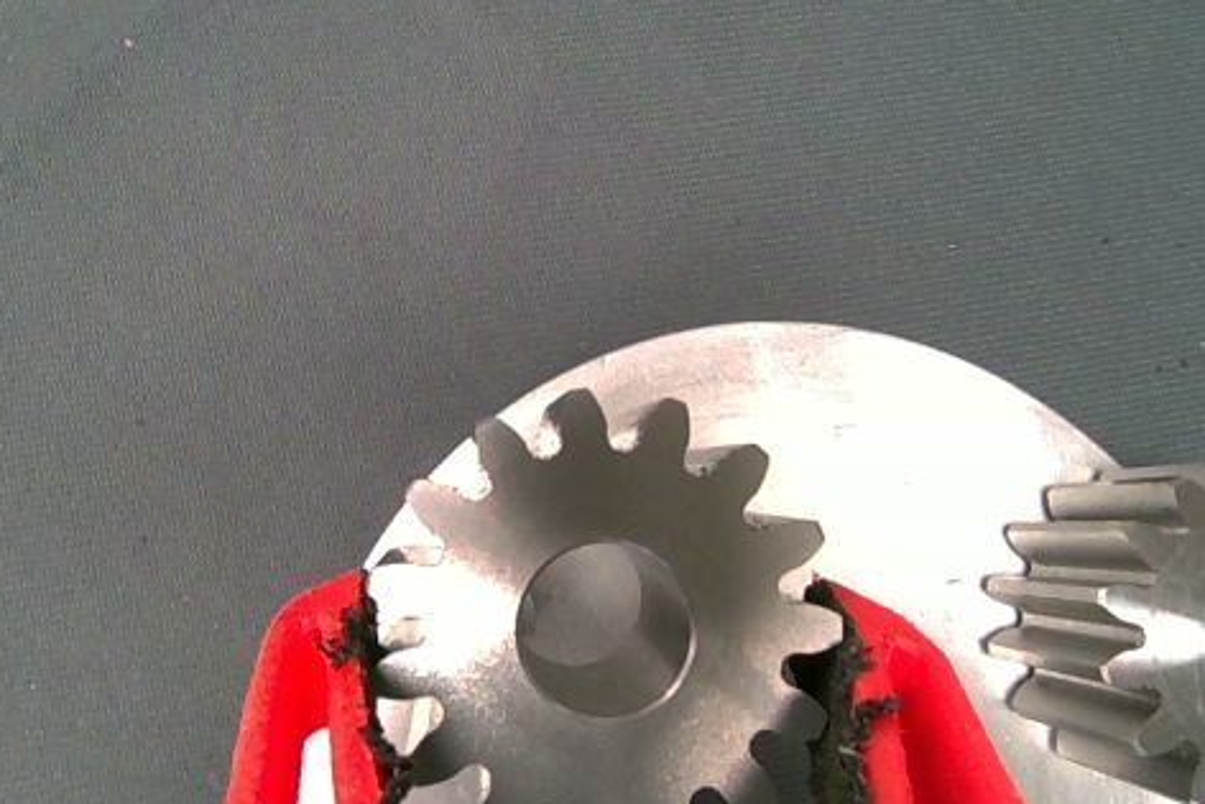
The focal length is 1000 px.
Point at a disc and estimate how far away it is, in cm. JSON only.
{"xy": [856, 430], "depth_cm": 13.8}
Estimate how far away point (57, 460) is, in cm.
14.2
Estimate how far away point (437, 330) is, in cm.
14.8
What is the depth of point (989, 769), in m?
0.072
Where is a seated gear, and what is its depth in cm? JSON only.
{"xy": [1178, 631], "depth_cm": 10.9}
